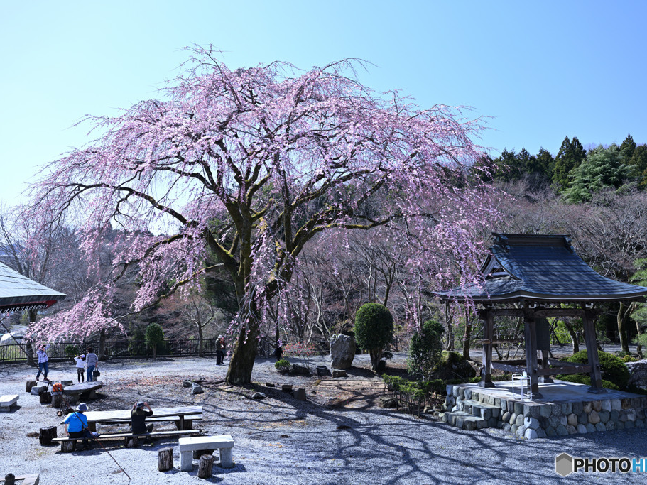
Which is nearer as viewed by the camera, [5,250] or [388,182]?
[388,182]

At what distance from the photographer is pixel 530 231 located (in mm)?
21864

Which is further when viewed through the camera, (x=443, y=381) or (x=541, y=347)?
(x=443, y=381)

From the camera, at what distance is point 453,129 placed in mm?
9780

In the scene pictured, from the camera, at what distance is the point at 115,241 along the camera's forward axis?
11.1 meters

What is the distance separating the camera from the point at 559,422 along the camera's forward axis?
8320mm

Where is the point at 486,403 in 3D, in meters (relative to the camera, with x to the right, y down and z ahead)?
(3.29, 3.25, 9.39)

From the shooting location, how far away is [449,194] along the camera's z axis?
9434 millimetres

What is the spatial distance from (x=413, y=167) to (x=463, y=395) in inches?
198

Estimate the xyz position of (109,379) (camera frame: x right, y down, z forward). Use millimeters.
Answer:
(-6305, 4027, 13509)

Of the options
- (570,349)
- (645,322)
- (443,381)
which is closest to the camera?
(443,381)

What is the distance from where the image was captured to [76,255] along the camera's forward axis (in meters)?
20.4

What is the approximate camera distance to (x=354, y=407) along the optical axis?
1104 centimetres

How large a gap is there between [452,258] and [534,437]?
406cm

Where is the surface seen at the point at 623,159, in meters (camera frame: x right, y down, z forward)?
(19.56, -5.42, 30.50)

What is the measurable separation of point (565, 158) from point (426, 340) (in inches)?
1186

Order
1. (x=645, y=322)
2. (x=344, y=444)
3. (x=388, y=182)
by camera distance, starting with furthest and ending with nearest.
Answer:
(x=645, y=322), (x=388, y=182), (x=344, y=444)

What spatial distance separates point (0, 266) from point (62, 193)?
16.6 ft

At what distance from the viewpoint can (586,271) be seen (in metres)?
9.75

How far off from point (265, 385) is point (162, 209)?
5379 millimetres

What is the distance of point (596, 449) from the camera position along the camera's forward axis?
7471 millimetres

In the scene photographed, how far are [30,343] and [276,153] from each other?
1257 centimetres
